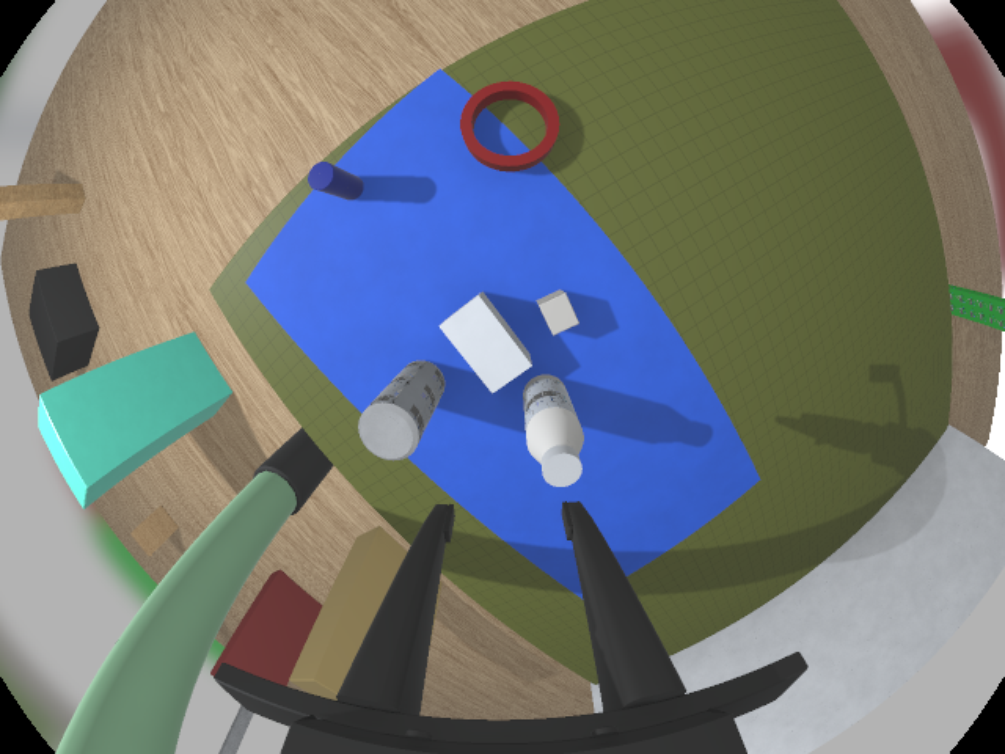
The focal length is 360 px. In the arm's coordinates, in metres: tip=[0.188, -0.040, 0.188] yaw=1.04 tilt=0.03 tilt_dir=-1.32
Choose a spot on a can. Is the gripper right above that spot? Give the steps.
Can: at (402, 412)
Where the gripper would land: (510, 353)
Error right in the image ≈ -0.085 m
Error up in the image ≈ -0.023 m
Image right, in the arm's axes = (cos(yaw), sin(yaw)) = (cos(1.04), sin(1.04)) = (0.506, 0.862)
Image up, in the arm's axes = (-sin(yaw), cos(yaw)) = (-0.862, 0.506)
Move = error right * image right + error up * image up = -0.085 * (0.506, 0.862) + (-0.023) * (-0.862, 0.506) = (-0.023, -0.085) m
Goal = tip + move = (0.188, -0.040) + (-0.023, -0.085) = (0.165, -0.125) m
Length of the move = sqrt((-0.023)^2 + (-0.085)^2) = 0.088 m
Lined up (within 0.02 m)? 0.088 >= 0.02, so no
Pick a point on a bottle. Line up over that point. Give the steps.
Bottle: at (553, 429)
Where the gripper would land: (510, 353)
Error right in the image ≈ 0.034 m
Error up in the image ≈ -0.043 m
Image right, in the arm's axes = (cos(yaw), sin(yaw)) = (cos(1.04), sin(1.04)) = (0.506, 0.862)
Image up, in the arm's axes = (-sin(yaw), cos(yaw)) = (-0.862, 0.506)
Move = error right * image right + error up * image up = 0.034 * (0.506, 0.862) + (-0.043) * (-0.862, 0.506) = (0.054, 0.008) m
Goal = tip + move = (0.188, -0.040) + (0.054, 0.008) = (0.242, -0.032) m
Length of the move = sqrt(0.054^2 + 0.008^2) = 0.055 m
Lined up to begin with (within 0.02 m)? 0.055 >= 0.02, so no
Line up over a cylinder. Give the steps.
Cylinder: at (335, 181)
Where the gripper would land: (510, 353)
Error right in the image ≈ -0.157 m
Error up in the image ≈ 0.177 m
Image right, in the arm's axes = (cos(yaw), sin(yaw)) = (cos(1.04), sin(1.04)) = (0.506, 0.862)
Image up, in the arm's axes = (-sin(yaw), cos(yaw)) = (-0.862, 0.506)
Move = error right * image right + error up * image up = -0.157 * (0.506, 0.862) + 0.177 * (-0.862, 0.506) = (-0.232, -0.046) m
Goal = tip + move = (0.188, -0.040) + (-0.232, -0.046) = (-0.044, -0.086) m
Length of the move = sqrt((-0.232)^2 + (-0.046)^2) = 0.237 m
Lined up to begin with (within 0.02 m)? 0.237 >= 0.02, so no
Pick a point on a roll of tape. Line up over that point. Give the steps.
Roll of tape: at (517, 95)
Where the gripper would land: (510, 353)
Error right in the image ≈ 0.015 m
Error up in the image ≈ 0.271 m
Image right, in the arm's axes = (cos(yaw), sin(yaw)) = (cos(1.04), sin(1.04)) = (0.506, 0.862)
Image up, in the arm's axes = (-sin(yaw), cos(yaw)) = (-0.862, 0.506)
Move = error right * image right + error up * image up = 0.015 * (0.506, 0.862) + 0.271 * (-0.862, 0.506) = (-0.226, 0.150) m
Goal = tip + move = (0.188, -0.040) + (-0.226, 0.150) = (-0.038, 0.110) m
Length of the move = sqrt((-0.226)^2 + 0.150^2) = 0.271 m
Lined up to begin with (within 0.02 m)? 0.271 >= 0.02, so no
